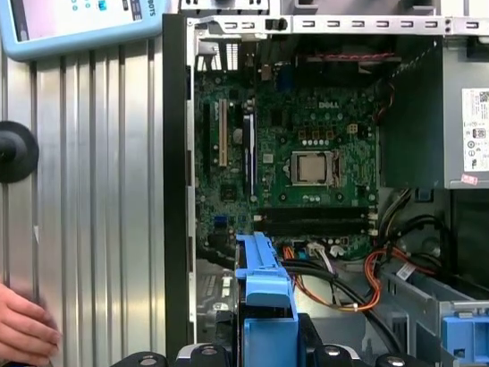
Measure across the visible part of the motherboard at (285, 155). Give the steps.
Physical size ≈ 20.7 cm
Endpoints: (283, 242), (287, 84)
Size in pixels = √((287 - 283)² + (242 - 84)²) = 158 px
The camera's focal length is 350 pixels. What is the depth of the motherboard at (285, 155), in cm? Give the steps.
Distance = focal length × physical size / size in pixels = 350 × 20.7 / 158 = 45.9 cm
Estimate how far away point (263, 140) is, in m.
0.465
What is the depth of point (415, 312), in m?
0.370
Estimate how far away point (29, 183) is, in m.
0.476
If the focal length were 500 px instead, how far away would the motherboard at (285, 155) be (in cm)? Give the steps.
Distance = focal length × physical size / size in pixels = 500 × 20.7 / 158 = 65.5 cm
